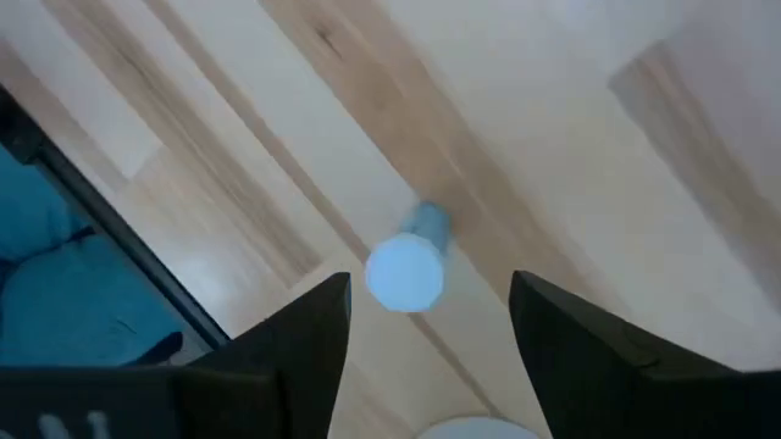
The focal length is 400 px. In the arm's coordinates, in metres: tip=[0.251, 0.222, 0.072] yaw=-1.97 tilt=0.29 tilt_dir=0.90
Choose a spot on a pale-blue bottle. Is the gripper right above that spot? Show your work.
Pale-blue bottle: pixel (405, 270)
Spot straight below the gripper: (445, 259)
Offset right in the picture ~ -0.013 m
Offset up in the picture ~ -0.005 m
Picture right, in the arm's axes = (cos(yaw), sin(yaw)) = (cos(-1.97), sin(-1.97)) = (-0.389, -0.921)
Picture up, in the arm's axes = (-sin(yaw), cos(yaw)) = (0.921, -0.389)
Move = offset right * picture right + offset up * picture up = -0.013 * (-0.389, -0.921) + (-0.005) * (0.921, -0.389) = (0.000, 0.014) m
Goal = tip + move = (0.251, 0.222) + (0.000, 0.014) = (0.251, 0.236) m
Length of the move = sqrt(0.000**2 + 0.014**2) = 0.014 m
Lined up (within 0.02 m)? 0.014 < 0.02, so yes
